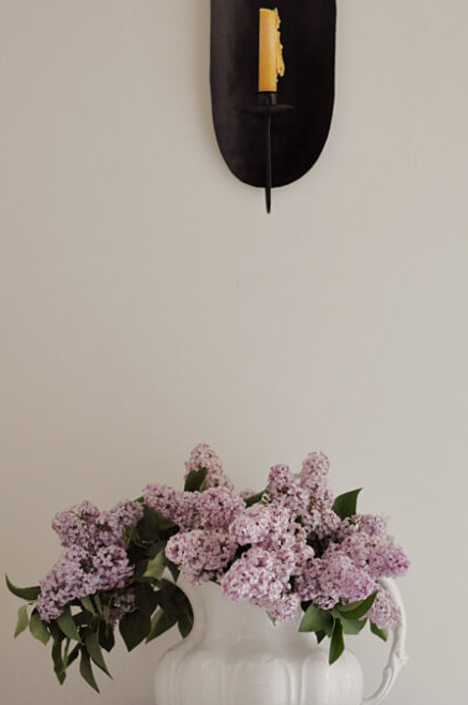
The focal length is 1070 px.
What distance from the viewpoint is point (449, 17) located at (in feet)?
4.79

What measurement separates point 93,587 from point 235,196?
58cm

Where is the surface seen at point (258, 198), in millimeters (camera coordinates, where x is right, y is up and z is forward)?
(33, 206, 1452)

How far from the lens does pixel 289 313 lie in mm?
1428

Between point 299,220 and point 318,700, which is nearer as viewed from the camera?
point 318,700

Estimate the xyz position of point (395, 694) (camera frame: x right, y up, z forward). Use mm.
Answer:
(208, -440, 1355)

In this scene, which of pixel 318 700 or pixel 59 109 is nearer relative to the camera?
pixel 318 700

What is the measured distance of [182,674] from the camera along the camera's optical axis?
3.71 ft

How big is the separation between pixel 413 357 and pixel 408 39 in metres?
0.43

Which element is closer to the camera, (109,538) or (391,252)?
(109,538)

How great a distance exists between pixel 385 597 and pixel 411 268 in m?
0.48

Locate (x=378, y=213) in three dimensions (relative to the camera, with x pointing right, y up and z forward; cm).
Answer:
(19, 18, 144)

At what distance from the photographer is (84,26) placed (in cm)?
148

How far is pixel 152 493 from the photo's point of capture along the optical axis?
3.84ft

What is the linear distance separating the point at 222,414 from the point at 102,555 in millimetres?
338

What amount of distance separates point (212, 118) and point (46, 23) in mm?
261

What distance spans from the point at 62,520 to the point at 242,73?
0.66 m

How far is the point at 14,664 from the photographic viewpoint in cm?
139

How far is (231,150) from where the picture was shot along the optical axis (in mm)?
1446

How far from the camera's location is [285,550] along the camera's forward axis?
1033 millimetres

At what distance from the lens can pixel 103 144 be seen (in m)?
1.47
